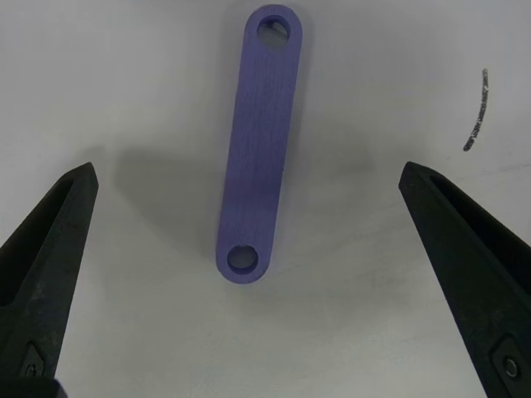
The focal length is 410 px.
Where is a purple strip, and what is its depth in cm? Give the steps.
Location: (260, 146)
Opposite edges: (240, 284), (277, 5)
Span in the image = sqrt((277 - 240)**2 + (284 - 5)**2) = 281 px
Actual span ~ 8.8 cm
Depth = focal length * actual span / span in the image = 410 * 8.8 / 281 = 12.8 cm
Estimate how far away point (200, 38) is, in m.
0.133
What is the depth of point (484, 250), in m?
0.084
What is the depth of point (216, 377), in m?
0.145
